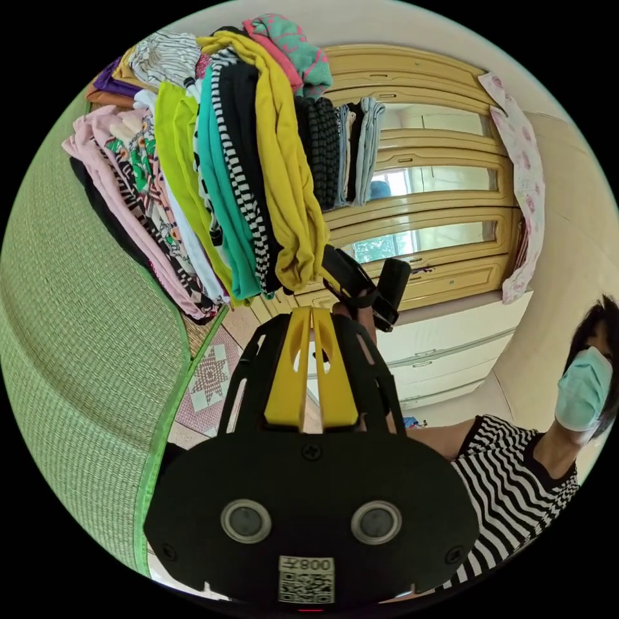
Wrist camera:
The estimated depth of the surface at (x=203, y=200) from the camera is 0.221 metres.
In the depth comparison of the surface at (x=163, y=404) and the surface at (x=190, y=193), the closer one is the surface at (x=190, y=193).
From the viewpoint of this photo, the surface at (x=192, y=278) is 0.289 metres away.
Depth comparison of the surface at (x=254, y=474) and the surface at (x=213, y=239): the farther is the surface at (x=213, y=239).
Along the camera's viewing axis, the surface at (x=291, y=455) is 0.046 metres out.
